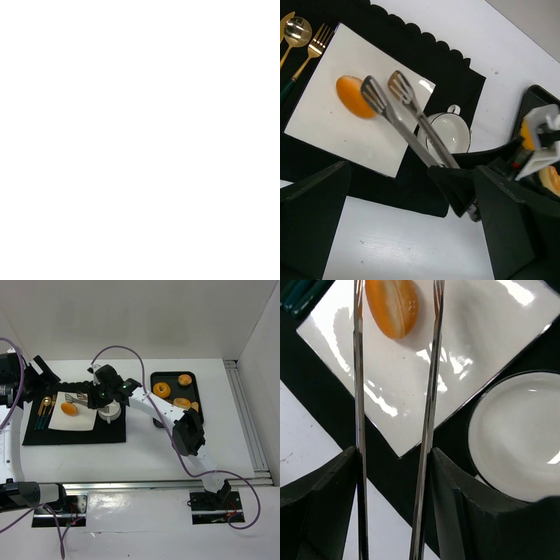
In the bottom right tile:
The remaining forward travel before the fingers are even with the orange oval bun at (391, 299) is 0.159 meters.
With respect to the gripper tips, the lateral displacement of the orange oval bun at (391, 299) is 0.007 meters to the left.
